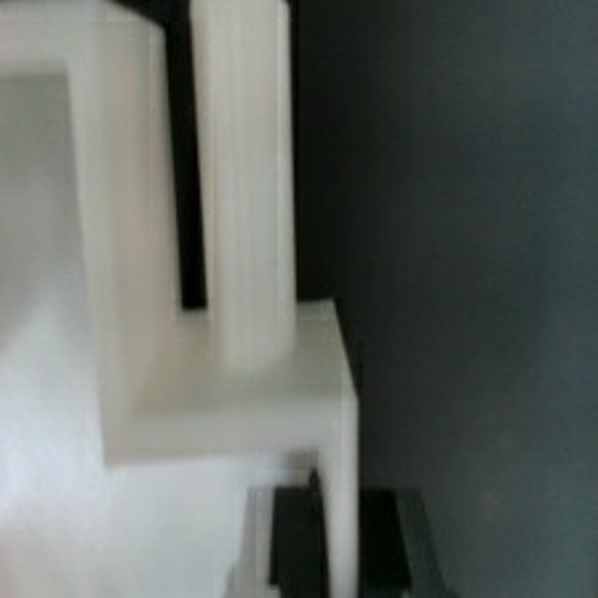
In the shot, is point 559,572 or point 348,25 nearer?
point 348,25

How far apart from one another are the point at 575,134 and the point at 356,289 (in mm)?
49

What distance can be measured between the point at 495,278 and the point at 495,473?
0.087 ft

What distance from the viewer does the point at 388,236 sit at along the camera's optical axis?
0.09 m

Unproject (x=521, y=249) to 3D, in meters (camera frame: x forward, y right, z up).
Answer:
(0.091, 0.047, 0.005)

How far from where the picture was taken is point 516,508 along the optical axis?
100 millimetres

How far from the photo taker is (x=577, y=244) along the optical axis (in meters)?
0.09

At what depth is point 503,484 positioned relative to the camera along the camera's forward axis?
99 mm

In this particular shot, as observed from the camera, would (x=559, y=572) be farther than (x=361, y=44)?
Yes

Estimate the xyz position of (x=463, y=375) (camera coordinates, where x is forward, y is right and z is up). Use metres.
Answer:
(0.094, 0.036, -0.010)

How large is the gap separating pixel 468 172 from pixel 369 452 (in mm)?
40

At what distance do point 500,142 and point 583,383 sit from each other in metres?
0.04

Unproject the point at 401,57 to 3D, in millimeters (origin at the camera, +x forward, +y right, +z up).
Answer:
(84, 19, 26)

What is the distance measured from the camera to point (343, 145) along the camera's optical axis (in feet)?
0.28

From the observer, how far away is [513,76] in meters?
0.09

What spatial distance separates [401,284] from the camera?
9.0 centimetres

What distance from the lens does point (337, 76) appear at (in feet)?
0.27

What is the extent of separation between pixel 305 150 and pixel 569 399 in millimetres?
68

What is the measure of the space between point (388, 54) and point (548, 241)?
4.2 cm

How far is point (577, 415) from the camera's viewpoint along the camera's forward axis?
9.7cm
